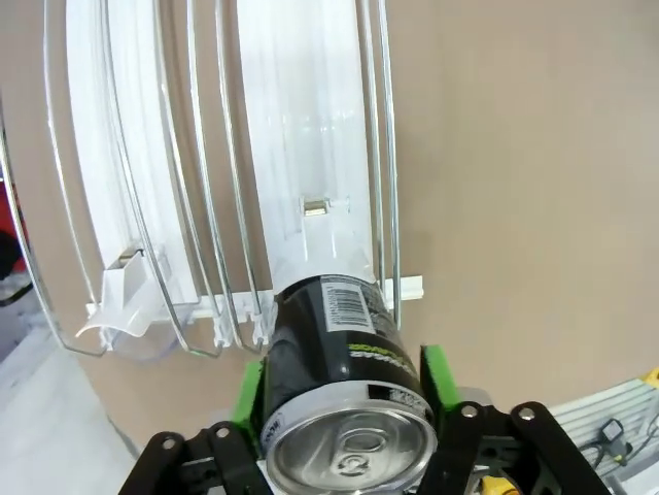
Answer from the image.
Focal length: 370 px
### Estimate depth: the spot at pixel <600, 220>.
Approx. 235 millimeters.

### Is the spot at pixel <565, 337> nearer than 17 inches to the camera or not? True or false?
True.

